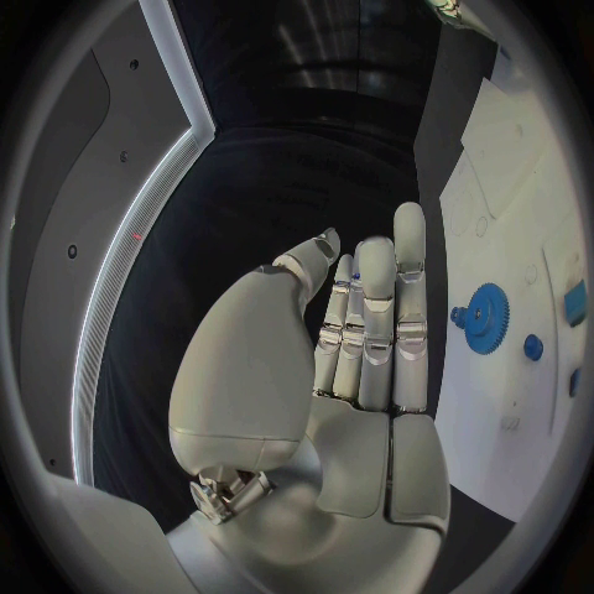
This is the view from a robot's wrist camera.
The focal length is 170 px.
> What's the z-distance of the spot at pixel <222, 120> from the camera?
101.9 centimetres
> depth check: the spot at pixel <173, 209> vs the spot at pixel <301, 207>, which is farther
the spot at pixel <173, 209>
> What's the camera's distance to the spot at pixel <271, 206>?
75.0 centimetres
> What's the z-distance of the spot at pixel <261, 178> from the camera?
81.4 centimetres
